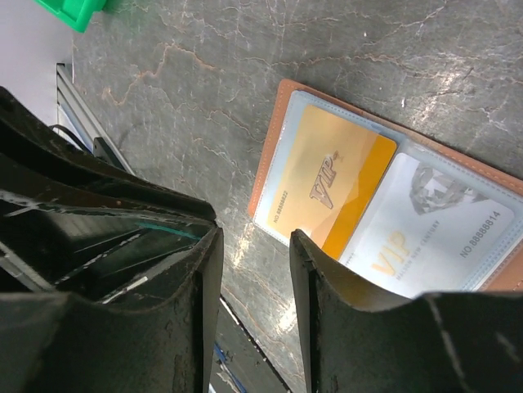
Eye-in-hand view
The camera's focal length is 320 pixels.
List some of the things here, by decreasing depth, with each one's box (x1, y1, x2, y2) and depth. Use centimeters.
1. gold VIP card: [266, 105, 396, 259]; 18.0 cm
2. white VIP card: [340, 153, 515, 297]; 15.4 cm
3. brown card holder: [248, 79, 523, 291]; 13.4 cm

